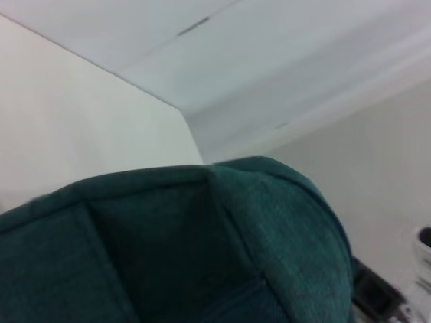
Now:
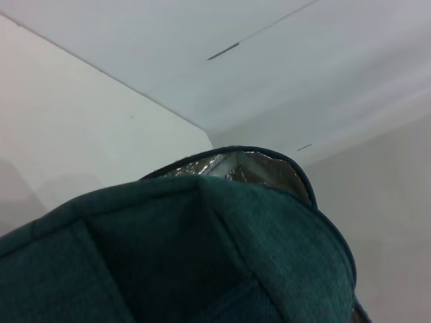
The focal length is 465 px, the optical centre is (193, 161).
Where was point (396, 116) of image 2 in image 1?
[371, 92]
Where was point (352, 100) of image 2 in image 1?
[327, 76]
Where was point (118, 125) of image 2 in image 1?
[84, 105]
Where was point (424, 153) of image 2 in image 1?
[400, 128]
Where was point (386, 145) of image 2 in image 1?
[362, 120]
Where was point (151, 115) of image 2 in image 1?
[121, 94]
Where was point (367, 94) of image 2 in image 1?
[342, 70]
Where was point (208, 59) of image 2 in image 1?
[178, 35]
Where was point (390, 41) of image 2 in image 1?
[363, 15]
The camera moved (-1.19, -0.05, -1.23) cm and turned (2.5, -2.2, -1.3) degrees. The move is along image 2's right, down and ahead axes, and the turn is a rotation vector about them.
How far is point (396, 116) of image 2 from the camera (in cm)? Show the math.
Same point in image 1: (371, 92)
Lens distortion: small
Corrected for the turn = (371, 92) rotated by (-2.5, 2.2, 1.3) degrees = (392, 116)
Parallax in x = 392 - 396 = -4 px, too small to triangulate
Depth: about 129.5 cm
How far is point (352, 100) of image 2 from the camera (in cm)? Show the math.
Same point in image 1: (327, 76)
Lens distortion: small
Corrected for the turn = (327, 76) rotated by (-2.5, 2.2, 1.3) degrees = (347, 99)
Parallax in x = 347 - 352 = -5 px, too small to triangulate
Depth: about 97.9 cm
